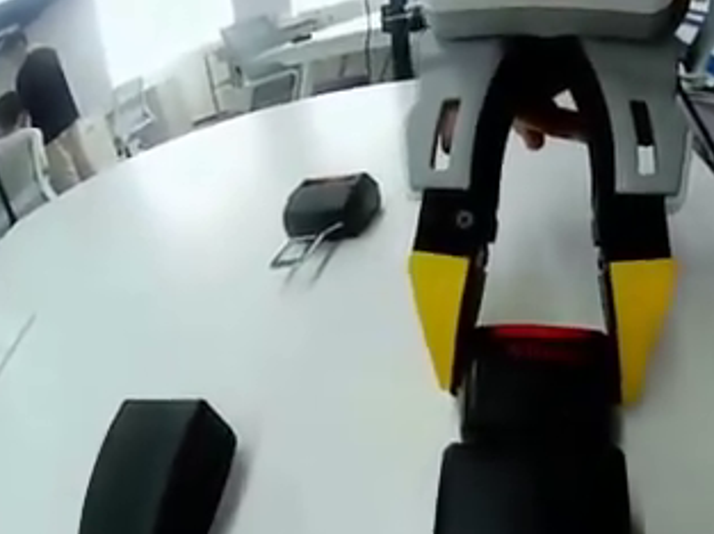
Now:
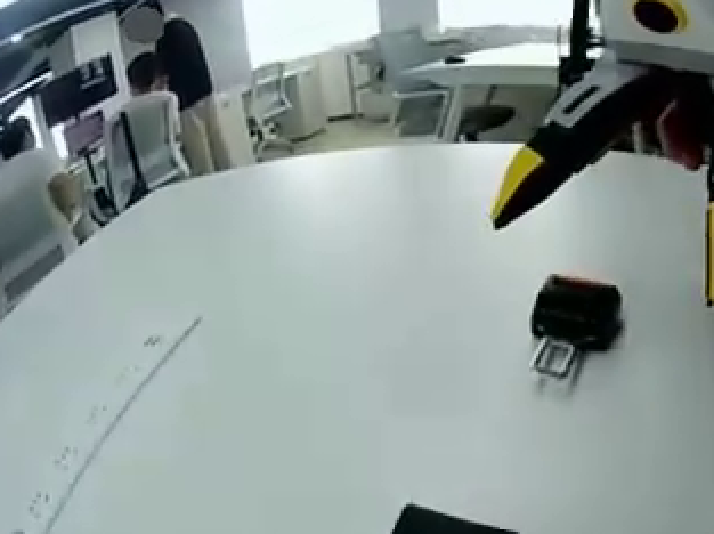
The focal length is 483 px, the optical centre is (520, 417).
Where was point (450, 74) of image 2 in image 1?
[298, 52]
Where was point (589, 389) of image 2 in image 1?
[335, 273]
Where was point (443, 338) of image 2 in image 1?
[212, 266]
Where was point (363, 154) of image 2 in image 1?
[190, 137]
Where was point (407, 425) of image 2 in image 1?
[167, 346]
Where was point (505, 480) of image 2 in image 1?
[238, 370]
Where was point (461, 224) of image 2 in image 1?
[255, 169]
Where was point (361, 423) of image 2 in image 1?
[133, 356]
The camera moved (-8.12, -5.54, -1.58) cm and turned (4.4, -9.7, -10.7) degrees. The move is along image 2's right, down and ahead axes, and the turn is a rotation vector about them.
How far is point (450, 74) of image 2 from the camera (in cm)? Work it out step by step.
Same point in image 1: (298, 52)
Lens distortion: too large to triangulate
Estimated depth ≈ 164.2 cm
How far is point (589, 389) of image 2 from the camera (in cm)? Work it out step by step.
Same point in image 1: (335, 273)
Lens distortion: too large to triangulate
Estimated depth ≈ 26.6 cm
